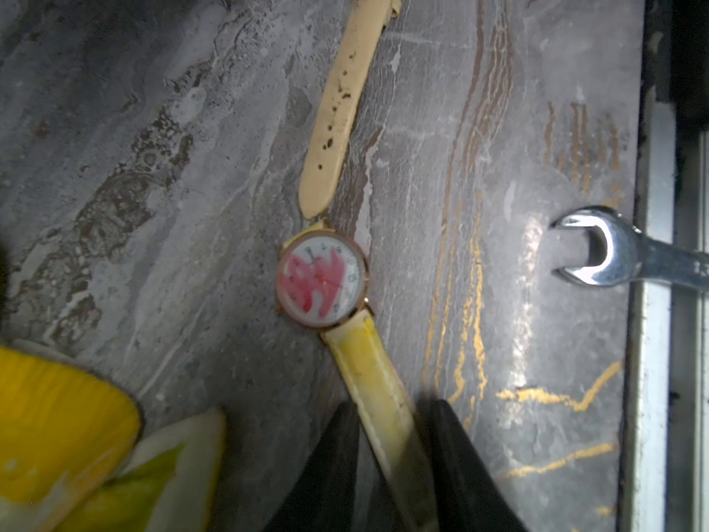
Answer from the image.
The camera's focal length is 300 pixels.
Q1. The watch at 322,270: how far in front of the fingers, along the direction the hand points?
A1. 27 mm.

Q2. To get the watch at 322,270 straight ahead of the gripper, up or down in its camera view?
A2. Up.

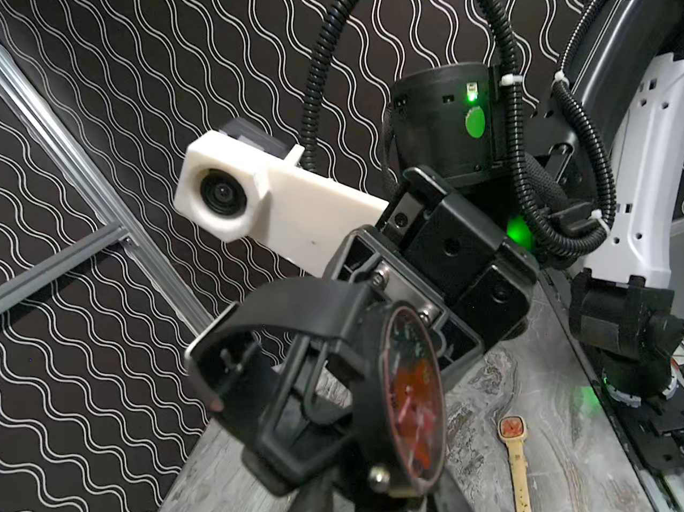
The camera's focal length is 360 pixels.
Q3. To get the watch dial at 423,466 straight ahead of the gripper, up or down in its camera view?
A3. Up.

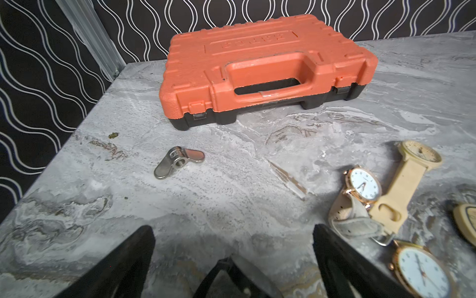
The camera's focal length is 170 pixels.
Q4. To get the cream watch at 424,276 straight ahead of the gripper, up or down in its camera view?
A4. Down.

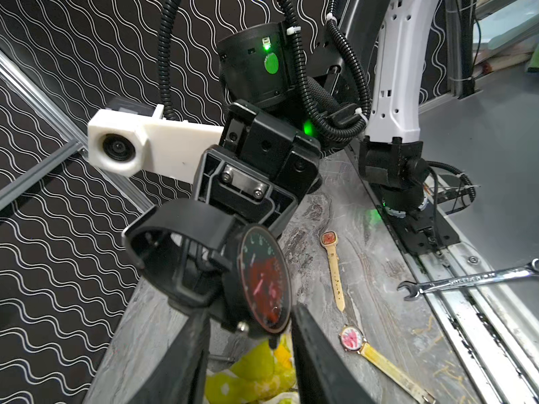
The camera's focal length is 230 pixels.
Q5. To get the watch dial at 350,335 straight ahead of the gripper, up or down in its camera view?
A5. Down.

